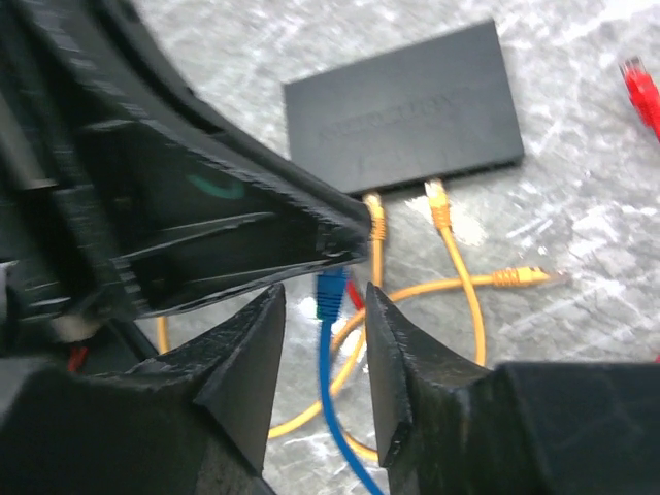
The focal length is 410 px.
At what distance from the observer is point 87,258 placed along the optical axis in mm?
126

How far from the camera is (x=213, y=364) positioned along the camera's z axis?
78mm

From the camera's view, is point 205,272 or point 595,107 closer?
point 205,272

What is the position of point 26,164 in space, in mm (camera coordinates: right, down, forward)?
(-81, -21, 105)

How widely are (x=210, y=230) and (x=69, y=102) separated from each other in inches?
2.05

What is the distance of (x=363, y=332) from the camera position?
0.285m

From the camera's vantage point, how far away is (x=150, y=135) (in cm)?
11.4

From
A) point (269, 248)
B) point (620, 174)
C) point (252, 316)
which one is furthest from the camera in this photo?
point (620, 174)

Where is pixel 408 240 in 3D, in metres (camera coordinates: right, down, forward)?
(0.051, -0.003, 0.293)

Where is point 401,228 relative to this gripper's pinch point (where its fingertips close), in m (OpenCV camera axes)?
(0.052, -0.031, 0.146)

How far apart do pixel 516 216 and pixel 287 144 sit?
0.606 ft

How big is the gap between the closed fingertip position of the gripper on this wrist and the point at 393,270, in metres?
0.151

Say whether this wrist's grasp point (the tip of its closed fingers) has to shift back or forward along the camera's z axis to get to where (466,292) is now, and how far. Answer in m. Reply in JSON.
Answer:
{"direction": "forward", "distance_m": 0.108}

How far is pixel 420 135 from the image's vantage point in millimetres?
275

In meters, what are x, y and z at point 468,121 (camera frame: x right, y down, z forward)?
(0.086, -0.082, 0.267)

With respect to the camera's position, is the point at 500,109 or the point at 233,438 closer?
the point at 233,438

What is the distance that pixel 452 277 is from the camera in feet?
0.916

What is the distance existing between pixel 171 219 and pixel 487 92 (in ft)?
0.727

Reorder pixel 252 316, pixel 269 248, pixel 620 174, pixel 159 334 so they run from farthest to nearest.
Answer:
1. pixel 159 334
2. pixel 620 174
3. pixel 269 248
4. pixel 252 316

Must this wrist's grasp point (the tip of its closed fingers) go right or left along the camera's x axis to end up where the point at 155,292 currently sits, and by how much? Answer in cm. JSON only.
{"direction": "left", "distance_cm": 5.6}

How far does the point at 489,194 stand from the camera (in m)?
0.280

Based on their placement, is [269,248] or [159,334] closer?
[269,248]

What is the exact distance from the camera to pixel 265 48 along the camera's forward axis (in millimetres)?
357

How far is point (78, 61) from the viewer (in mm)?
101

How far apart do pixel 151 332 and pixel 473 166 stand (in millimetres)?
295

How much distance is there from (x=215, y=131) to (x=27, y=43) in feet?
0.173

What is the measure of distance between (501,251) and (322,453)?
19.0cm
